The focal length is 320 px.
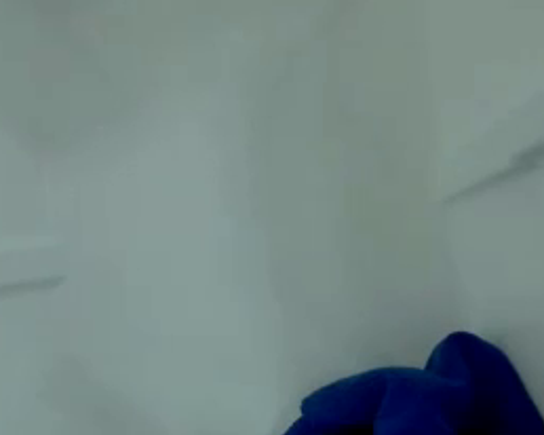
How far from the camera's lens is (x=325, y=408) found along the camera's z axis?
9.8cm

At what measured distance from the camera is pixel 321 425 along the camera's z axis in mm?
95

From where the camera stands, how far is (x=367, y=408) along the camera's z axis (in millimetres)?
89

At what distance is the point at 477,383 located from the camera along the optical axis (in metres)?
0.079

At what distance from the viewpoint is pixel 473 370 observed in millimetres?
82

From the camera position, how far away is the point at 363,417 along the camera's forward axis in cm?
8.9

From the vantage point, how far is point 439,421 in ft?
0.231
